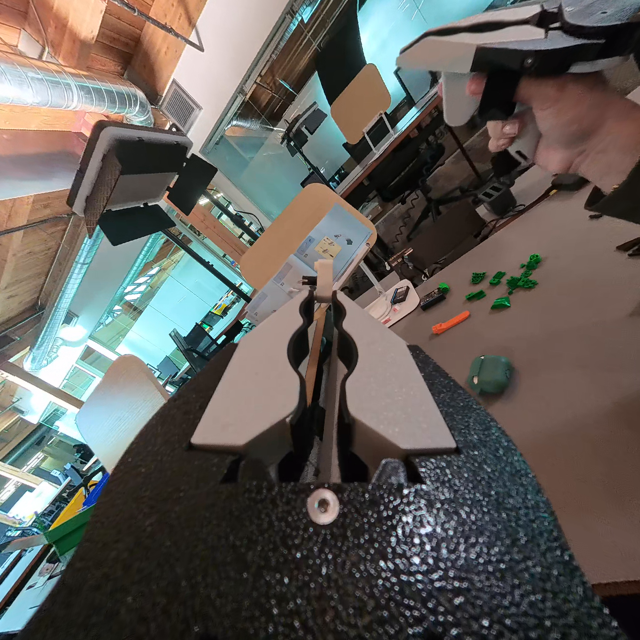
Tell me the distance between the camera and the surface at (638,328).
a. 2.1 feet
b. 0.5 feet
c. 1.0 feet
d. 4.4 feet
c
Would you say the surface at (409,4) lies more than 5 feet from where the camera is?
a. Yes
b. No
a
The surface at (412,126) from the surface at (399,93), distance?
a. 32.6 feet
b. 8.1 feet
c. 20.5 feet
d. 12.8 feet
b
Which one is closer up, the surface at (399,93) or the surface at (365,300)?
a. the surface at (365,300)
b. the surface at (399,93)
a
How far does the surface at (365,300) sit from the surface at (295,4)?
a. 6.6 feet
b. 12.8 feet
b
